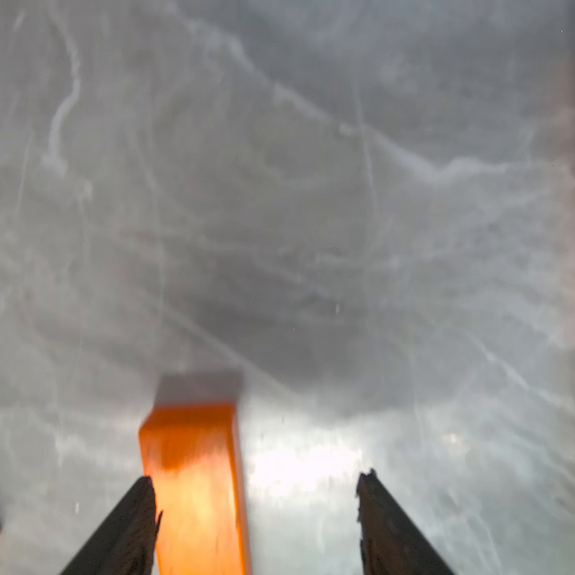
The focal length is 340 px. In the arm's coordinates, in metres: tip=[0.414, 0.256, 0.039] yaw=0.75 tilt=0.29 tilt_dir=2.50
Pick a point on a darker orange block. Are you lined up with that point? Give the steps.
Darker orange block: pixel (191, 451)
Spot straight below the gripper: (264, 440)
Offset right in the picture ~ -0.022 m
Offset up in the picture ~ 0.004 m
Picture right, in the arm's axes = (cos(yaw), sin(yaw)) = (cos(0.75), sin(0.75)) = (0.732, 0.682)
Picture up, in the arm's axes = (-sin(yaw), cos(yaw)) = (-0.682, 0.732)
Move = offset right * picture right + offset up * picture up = -0.022 * (0.732, 0.682) + 0.004 * (-0.682, 0.732) = (-0.019, -0.012) m
Goal = tip + move = (0.414, 0.256) + (-0.019, -0.012) = (0.395, 0.244) m
Length of the move = sqrt((-0.019)**2 + (-0.012)**2) = 0.022 m
Lined up (within 0.02 m)? 0.022 >= 0.02, so no
